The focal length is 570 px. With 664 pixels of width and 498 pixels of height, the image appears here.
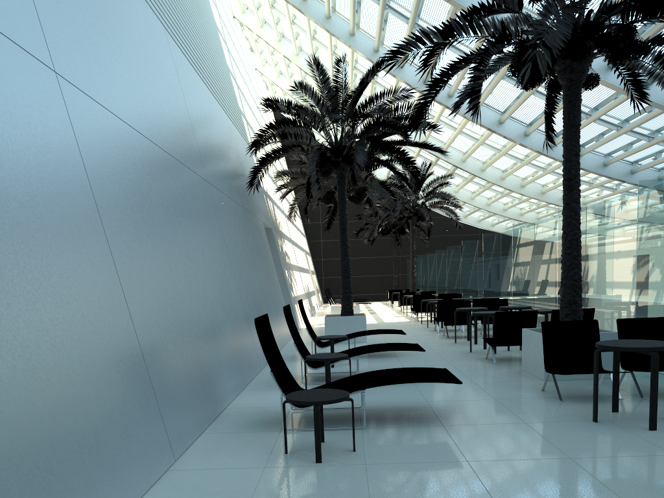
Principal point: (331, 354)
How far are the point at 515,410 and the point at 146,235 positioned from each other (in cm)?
430

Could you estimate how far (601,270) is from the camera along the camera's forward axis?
9759mm

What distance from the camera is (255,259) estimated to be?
12555 millimetres

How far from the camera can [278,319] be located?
13.7 m

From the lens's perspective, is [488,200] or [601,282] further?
[488,200]

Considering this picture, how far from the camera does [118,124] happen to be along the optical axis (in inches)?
223

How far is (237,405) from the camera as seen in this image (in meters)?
7.03

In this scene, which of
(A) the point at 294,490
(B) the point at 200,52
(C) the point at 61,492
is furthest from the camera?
(B) the point at 200,52

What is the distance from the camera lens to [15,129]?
3626 mm

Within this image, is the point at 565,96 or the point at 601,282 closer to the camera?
the point at 565,96

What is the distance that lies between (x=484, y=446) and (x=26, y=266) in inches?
148

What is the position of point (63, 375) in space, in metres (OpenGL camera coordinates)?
(-1.63, -0.13, -3.43)

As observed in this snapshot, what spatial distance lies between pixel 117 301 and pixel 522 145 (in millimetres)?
18066

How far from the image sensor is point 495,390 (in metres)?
7.35

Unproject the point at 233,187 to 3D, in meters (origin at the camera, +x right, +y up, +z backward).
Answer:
(-2.10, 3.57, -12.08)

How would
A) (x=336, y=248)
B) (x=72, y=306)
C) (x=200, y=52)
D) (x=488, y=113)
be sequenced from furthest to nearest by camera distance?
1. (x=336, y=248)
2. (x=488, y=113)
3. (x=200, y=52)
4. (x=72, y=306)

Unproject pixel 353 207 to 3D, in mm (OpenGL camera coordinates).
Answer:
(1406, 9810, -37720)

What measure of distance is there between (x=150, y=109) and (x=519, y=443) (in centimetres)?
581

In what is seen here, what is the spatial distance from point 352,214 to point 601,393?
32.5 meters

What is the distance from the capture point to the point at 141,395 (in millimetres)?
4489

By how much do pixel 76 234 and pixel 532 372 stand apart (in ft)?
21.3

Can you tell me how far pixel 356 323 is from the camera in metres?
13.5
